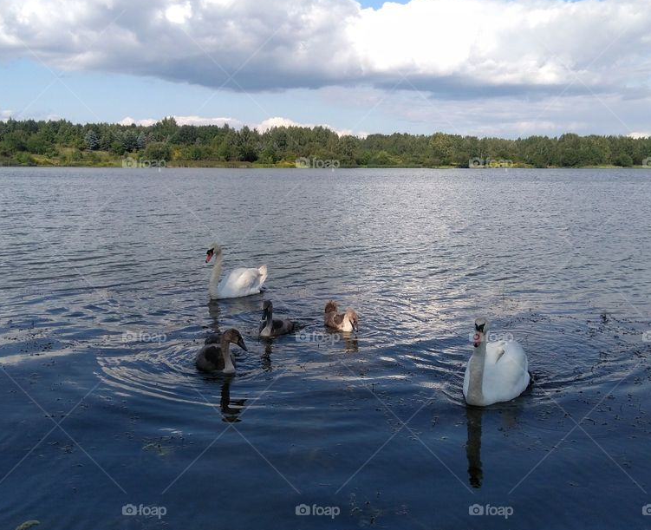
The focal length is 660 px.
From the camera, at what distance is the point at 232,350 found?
524 inches

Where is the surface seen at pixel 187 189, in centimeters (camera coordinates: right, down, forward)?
(-1437, -786, 6766)

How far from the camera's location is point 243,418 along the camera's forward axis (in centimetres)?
1029

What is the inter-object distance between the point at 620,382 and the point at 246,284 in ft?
33.6

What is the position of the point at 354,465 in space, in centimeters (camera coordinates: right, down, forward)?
(39, 268, 890)

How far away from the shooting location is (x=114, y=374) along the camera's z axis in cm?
1187

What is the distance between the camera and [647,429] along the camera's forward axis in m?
10.2

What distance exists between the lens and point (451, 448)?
9470 mm

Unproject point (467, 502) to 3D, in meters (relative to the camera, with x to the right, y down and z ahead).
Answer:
(1.72, 2.88, 8.14)

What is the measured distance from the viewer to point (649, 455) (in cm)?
942

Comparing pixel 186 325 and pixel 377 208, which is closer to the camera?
pixel 186 325

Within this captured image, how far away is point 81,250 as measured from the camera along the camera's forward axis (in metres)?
25.4

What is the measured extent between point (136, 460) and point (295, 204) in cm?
4227

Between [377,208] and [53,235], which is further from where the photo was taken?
[377,208]

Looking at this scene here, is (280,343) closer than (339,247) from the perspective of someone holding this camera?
Yes

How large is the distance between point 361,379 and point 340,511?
4303 mm

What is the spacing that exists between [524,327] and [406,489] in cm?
826

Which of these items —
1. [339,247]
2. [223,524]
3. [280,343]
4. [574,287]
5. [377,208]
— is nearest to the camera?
[223,524]

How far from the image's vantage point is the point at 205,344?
42.2 ft

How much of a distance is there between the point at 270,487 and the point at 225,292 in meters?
10.6

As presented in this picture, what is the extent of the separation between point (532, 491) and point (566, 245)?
23.0 meters

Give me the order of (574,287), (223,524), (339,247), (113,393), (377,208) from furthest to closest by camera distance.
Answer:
(377,208), (339,247), (574,287), (113,393), (223,524)

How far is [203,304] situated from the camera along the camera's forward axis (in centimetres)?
1788
